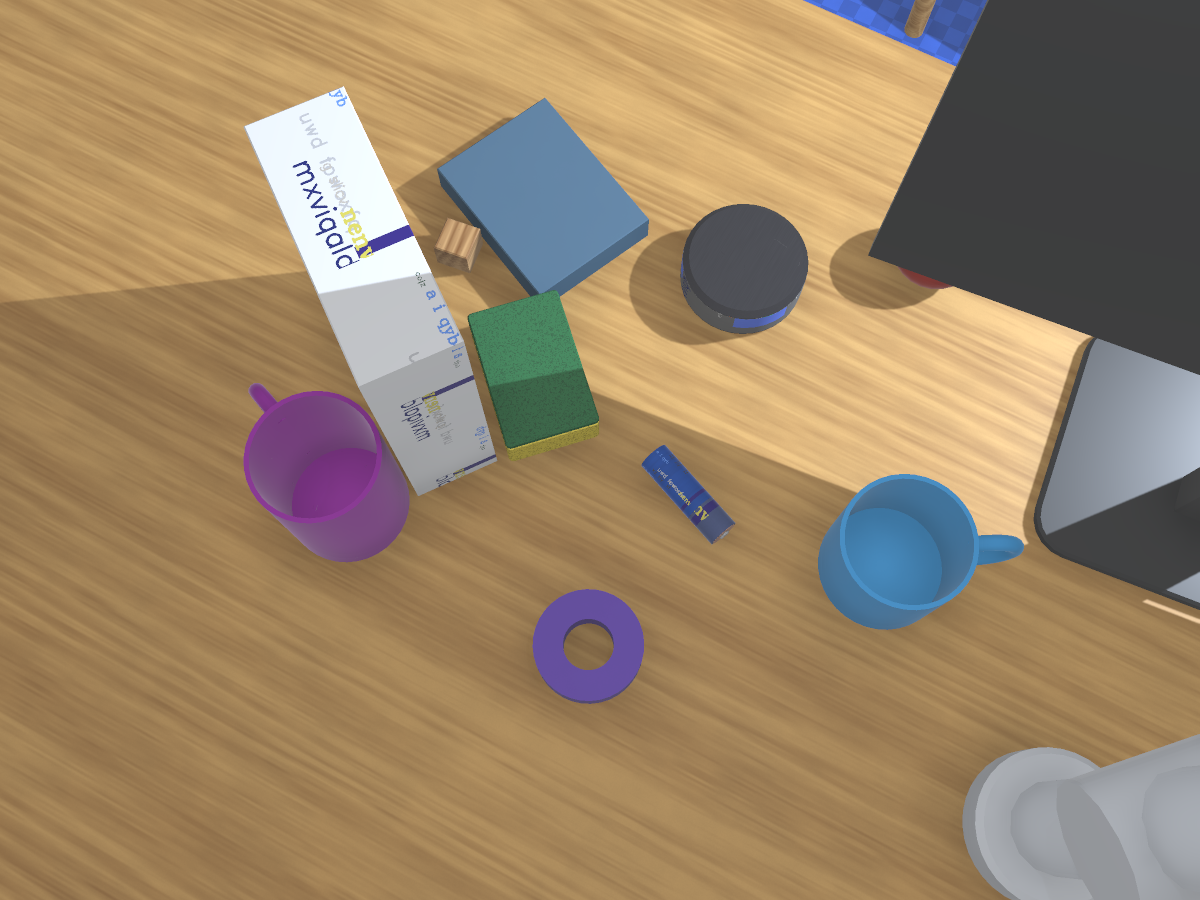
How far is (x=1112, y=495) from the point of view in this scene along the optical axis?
81.6cm

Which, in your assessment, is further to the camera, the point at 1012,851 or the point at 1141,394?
the point at 1141,394

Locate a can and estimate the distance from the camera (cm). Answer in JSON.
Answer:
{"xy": [743, 268], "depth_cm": 83.5}

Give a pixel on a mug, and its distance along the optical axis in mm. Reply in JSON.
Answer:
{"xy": [904, 551], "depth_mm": 811}

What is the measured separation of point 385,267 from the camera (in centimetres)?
63.6

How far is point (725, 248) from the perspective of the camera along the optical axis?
0.839 metres

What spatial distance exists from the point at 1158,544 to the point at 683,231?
0.379m

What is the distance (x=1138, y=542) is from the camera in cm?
80.7

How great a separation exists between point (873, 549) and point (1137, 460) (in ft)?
0.612

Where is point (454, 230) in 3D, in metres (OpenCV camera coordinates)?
(-0.100, -0.151, 0.854)

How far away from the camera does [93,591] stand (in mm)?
807

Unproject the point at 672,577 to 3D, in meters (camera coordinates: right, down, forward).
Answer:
(0.047, 0.083, 0.810)

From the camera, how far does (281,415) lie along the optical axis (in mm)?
739

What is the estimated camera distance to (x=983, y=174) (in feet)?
1.974

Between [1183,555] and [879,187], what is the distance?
1.061 ft

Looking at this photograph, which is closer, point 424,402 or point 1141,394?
point 424,402

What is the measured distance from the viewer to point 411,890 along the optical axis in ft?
2.475

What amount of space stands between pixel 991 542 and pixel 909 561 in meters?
0.072

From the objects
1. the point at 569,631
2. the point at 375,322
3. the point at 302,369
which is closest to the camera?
the point at 375,322
